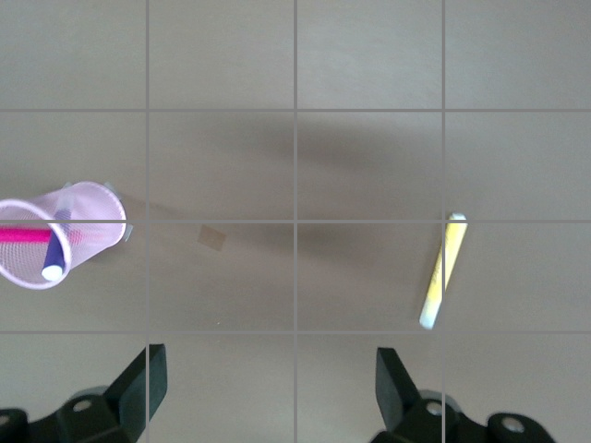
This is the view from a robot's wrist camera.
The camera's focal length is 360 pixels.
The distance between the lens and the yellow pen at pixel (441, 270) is 38.1 cm.
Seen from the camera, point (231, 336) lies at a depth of 45.5 cm.
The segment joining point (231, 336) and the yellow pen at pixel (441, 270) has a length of 26.7 cm.
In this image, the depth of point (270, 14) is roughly 33.0 cm.
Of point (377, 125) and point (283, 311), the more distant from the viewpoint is point (283, 311).
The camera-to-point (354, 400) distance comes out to 46.2 cm.
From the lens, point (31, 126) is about 39.8 cm away.
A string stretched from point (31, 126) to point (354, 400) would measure 50.7 cm.
